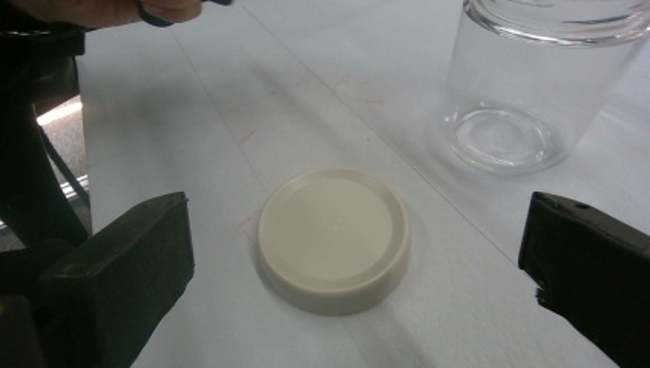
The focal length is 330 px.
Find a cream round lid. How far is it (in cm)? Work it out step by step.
Pixel: (331, 236)
Opposite edges: (256, 242), (410, 242)
Size in the image = 410 - 256 = 154 px
Actual size ~ 7.8 cm
Distance from the camera = focal length * actual size / size in the image = 330 * 7.8 / 154 = 16.7 cm
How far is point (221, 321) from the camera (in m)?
0.17
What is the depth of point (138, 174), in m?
0.24
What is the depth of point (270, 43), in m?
0.35
